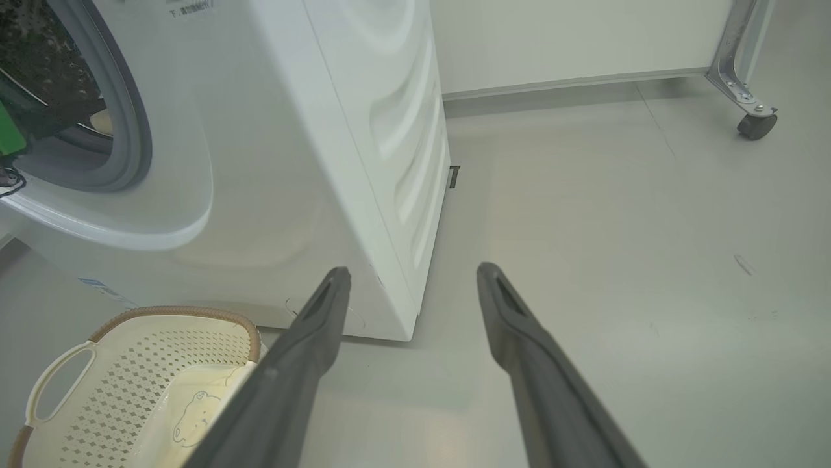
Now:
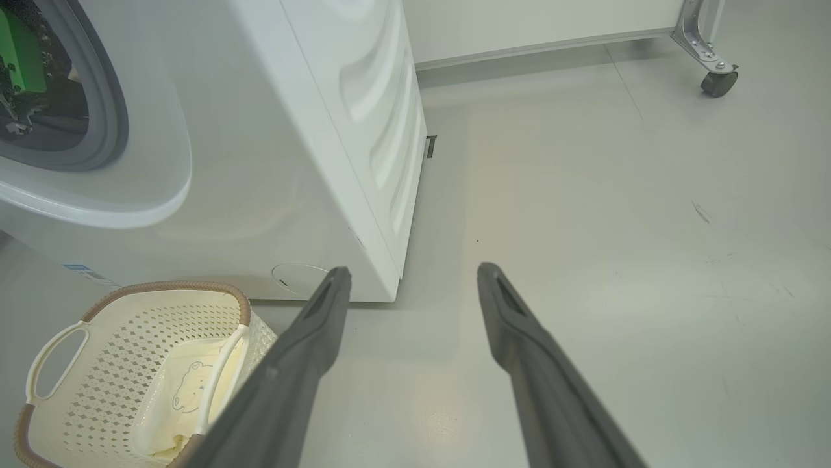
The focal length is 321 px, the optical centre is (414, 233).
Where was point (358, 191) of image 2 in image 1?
[382, 227]
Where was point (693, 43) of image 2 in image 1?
[729, 84]
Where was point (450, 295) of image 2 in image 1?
[470, 337]
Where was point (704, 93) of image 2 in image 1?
[740, 136]
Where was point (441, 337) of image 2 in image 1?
[458, 384]
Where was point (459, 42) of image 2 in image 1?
[487, 75]
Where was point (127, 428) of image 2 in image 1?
[125, 454]
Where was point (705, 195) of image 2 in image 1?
[746, 244]
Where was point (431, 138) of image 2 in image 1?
[454, 168]
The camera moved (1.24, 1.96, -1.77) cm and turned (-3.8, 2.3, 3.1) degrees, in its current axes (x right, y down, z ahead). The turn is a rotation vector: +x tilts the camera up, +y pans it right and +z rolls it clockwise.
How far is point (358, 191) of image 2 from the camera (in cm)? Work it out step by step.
In image 1: (382, 227)
Lens distortion: small
Without the rotation = (382, 227) rotated by (3.8, -2.3, -3.1) degrees = (368, 208)
Disparity in y = 208 − 191 = 17 px
Pixels from centre = 208 − 233 = -25 px
Depth = (focal length × move down − pixels from centre × move ahead) / disparity = (321 × 1.96 − (-25) × (-1.77)) / 17 = (629.16 − 44.25) / 17 = 584.91 / 17 = 34.4 cm
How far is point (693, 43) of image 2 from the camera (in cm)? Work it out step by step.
In image 1: (729, 84)
Lens distortion: too large to triangulate
Depth by eye ≈ 63.1 cm
